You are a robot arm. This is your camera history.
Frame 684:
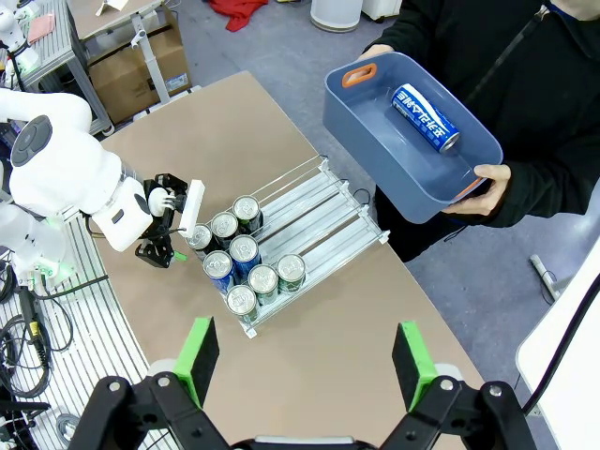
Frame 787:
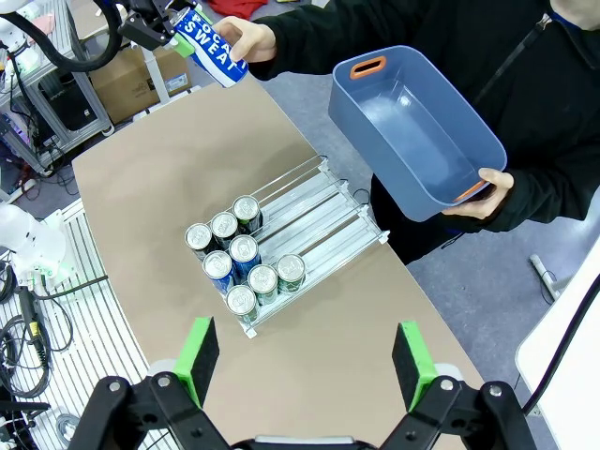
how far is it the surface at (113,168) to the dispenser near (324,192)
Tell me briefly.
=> About 563 mm, straight-line.
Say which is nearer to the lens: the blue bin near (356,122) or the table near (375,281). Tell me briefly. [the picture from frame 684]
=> The blue bin, I think.
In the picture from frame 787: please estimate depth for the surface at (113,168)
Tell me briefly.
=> Maybe 801 mm.
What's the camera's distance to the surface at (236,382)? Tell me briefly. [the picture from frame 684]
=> About 634 mm from the camera.
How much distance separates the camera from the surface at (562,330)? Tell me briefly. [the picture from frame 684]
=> Approximately 697 mm.
